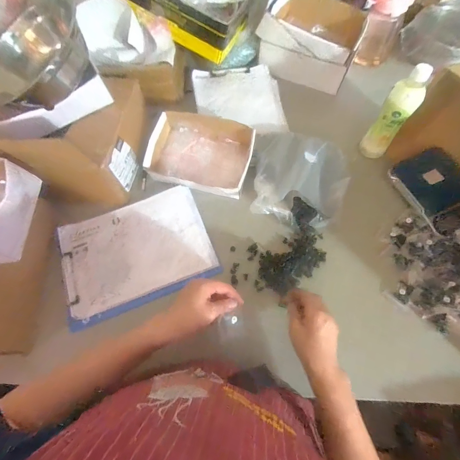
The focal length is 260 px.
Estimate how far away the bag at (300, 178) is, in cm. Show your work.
Edges: (253, 180), (349, 180)
Actual size ≈ 20.5 cm
Apparent size = 349 - 253 = 96 px
Depth = focal length * actual size / apparent size = 260 * 20.5 / 96 = 55.5 cm
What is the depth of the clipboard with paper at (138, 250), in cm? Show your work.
Edges: (63, 283), (207, 231)
Actual size ≈ 31.9 cm
Apparent size = sqrt((207 - 63)^2 + (283 - 231)^2) = 153 px
Depth = focal length * actual size / apparent size = 260 * 31.9 / 153 = 54.2 cm
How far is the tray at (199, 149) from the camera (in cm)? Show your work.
Edges: (149, 139), (249, 163)
Actual size ≈ 24.2 cm
Apparent size = sqrt((249 - 149)^2 + (163 - 139)^2) = 103 px
Depth = focal length * actual size / apparent size = 260 * 24.2 / 103 = 61.1 cm
